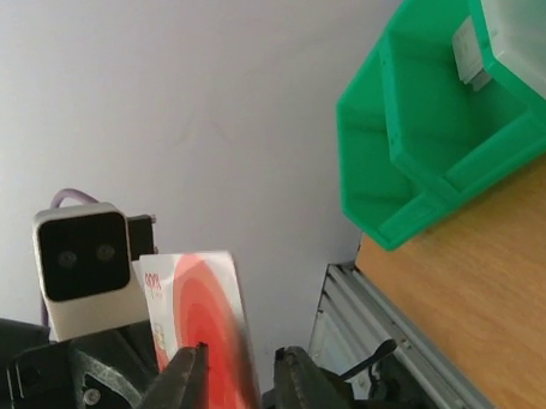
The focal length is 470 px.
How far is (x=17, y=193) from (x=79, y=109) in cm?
14.1

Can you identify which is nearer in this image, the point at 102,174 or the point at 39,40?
the point at 39,40

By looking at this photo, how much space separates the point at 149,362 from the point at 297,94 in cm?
51.0

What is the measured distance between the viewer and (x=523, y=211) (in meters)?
0.369

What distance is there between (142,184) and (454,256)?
0.400m

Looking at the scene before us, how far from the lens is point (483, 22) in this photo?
313 mm

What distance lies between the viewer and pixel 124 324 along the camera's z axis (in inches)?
9.10

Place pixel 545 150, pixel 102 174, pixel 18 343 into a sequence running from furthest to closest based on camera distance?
pixel 102 174
pixel 545 150
pixel 18 343

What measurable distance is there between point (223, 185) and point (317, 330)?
274 millimetres

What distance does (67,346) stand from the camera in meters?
0.207

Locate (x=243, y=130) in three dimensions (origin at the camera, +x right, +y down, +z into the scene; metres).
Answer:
(-0.042, -0.101, 0.643)

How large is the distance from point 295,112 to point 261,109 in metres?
0.049

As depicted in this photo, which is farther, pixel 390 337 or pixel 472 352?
pixel 390 337

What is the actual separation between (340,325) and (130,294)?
47.6 cm

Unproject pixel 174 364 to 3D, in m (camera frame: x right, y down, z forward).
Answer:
(-0.017, 0.028, 0.082)

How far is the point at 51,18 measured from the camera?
55.2 cm

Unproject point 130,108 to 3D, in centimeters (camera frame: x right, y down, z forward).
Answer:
(-18.6, -12.5, 60.2)

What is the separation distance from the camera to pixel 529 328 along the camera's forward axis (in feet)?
1.145

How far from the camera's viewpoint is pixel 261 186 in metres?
0.671

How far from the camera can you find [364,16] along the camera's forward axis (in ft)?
2.079

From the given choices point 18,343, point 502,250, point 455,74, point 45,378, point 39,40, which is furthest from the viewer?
point 39,40

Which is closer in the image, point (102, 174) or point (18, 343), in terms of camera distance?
point (18, 343)

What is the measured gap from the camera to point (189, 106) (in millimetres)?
618
